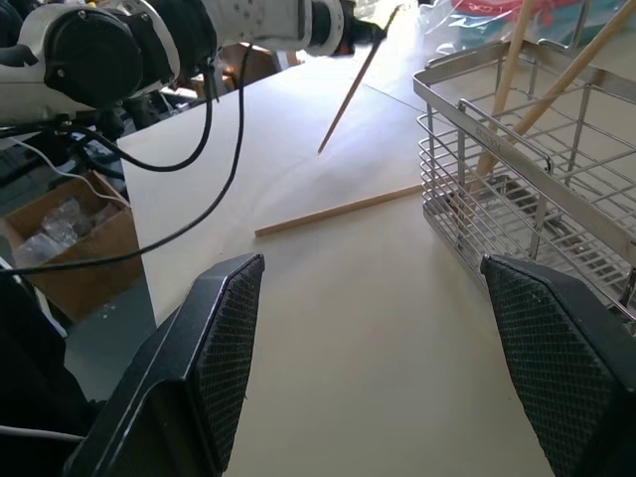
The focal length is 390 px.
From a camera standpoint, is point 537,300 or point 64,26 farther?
point 64,26

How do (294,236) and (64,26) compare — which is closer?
(64,26)

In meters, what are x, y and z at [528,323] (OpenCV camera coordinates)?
(0.043, 0.017, 0.078)

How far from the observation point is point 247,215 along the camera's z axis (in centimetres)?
44.0

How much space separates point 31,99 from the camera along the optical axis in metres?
0.246

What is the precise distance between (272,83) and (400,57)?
23.5cm

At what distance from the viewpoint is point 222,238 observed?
1.382ft

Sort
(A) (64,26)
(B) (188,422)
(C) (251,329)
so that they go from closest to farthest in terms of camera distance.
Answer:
(B) (188,422) < (C) (251,329) < (A) (64,26)

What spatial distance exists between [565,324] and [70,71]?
0.285 m

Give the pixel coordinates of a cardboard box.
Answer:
(59, 229)

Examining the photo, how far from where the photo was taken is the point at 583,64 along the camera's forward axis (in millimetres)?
224

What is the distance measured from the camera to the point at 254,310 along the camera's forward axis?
0.299 ft

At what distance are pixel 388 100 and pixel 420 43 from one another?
17.1 centimetres

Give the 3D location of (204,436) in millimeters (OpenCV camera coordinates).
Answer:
(-17, 32, 62)

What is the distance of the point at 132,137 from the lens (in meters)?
0.689

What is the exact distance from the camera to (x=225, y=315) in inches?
2.79

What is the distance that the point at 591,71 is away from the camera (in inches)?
9.22

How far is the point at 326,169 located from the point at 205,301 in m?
0.413
